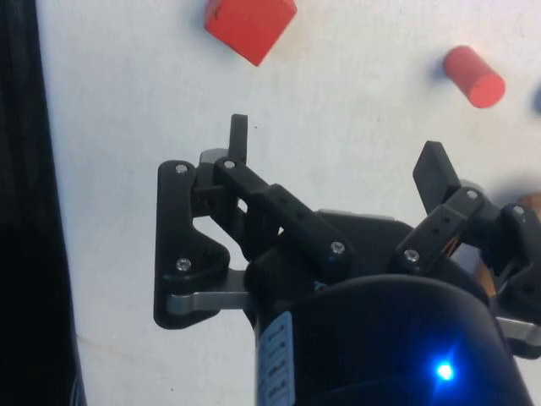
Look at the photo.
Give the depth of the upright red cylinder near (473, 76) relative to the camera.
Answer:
approx. 407 millimetres
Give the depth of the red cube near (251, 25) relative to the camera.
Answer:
approx. 367 millimetres
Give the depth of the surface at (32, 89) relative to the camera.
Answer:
approx. 1160 millimetres
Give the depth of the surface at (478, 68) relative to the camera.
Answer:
approx. 410 millimetres
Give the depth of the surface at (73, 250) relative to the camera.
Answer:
approx. 542 millimetres
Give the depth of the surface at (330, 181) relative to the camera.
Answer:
approx. 512 millimetres
